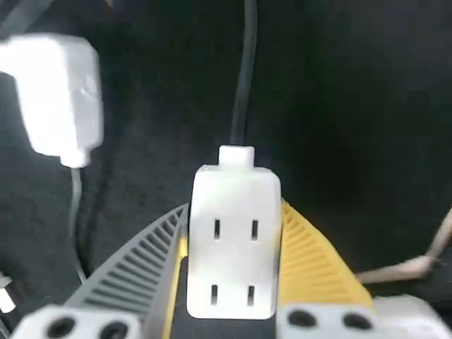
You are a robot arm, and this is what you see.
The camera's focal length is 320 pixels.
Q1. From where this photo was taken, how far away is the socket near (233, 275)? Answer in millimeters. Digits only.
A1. 115

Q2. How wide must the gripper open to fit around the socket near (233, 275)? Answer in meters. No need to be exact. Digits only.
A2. 0.03

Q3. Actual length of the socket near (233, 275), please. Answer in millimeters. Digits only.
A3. 63

